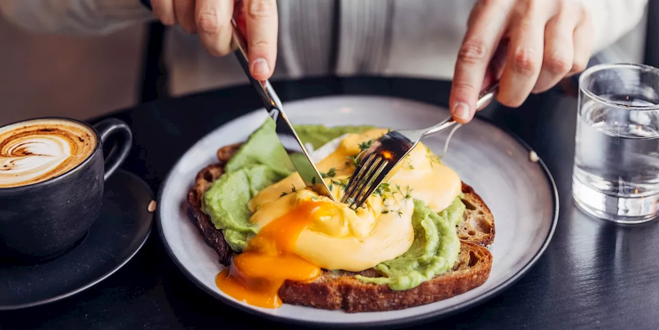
Depth to the slice of toasted bread at (x=346, y=281), please. Round it. 54 centimetres
how long the slice of toasted bread at (x=346, y=281) in real life
Round it. 17 centimetres
From this photo, how wide is the fork? Round it. 2 centimetres
What's the depth to the fork? Round it. 61 centimetres
Ignore everything else; how wide is the slice of toasted bread at (x=346, y=281)? Round it. 10 centimetres
